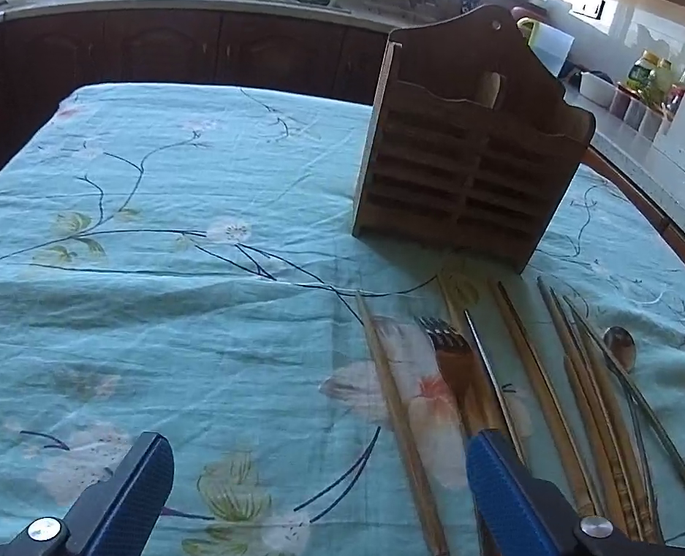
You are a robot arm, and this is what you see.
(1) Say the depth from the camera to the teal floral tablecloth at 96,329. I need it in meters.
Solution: about 0.210 meters
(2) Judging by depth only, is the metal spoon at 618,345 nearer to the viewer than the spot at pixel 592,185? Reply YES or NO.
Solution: YES
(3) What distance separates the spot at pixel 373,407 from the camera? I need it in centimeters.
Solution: about 21.4 centimeters
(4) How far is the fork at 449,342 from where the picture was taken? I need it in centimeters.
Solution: about 26.2 centimeters
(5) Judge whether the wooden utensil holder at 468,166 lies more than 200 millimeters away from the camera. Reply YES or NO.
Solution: YES
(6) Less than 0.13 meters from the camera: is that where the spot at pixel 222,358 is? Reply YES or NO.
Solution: NO
